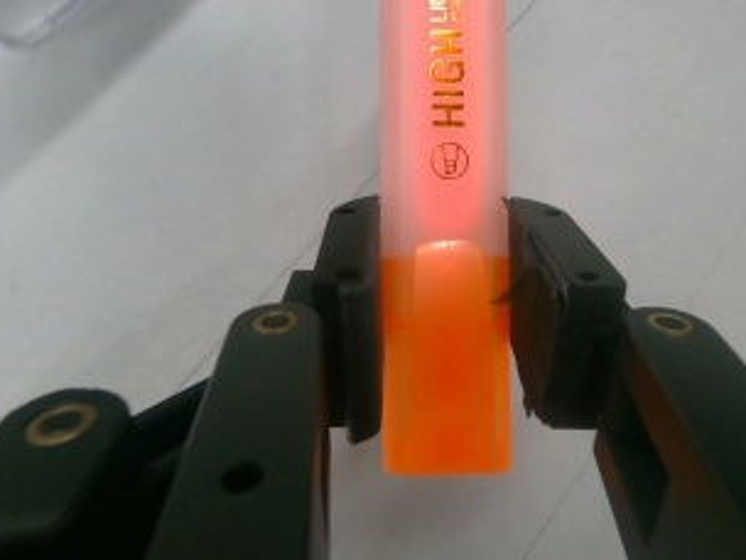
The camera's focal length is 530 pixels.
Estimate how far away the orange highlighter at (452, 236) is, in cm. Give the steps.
Actual size ~ 2.1 cm
Opposite edges: (381, 237), (503, 236)
Size in the image = sqrt((503 - 381)**2 + (237 - 236)**2) = 122 px
Distance from the camera = focal length * actual size / size in the image = 530 * 2.1 / 122 = 9.1 cm
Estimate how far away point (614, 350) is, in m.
0.08
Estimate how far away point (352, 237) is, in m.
0.09
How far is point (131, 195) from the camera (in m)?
0.14
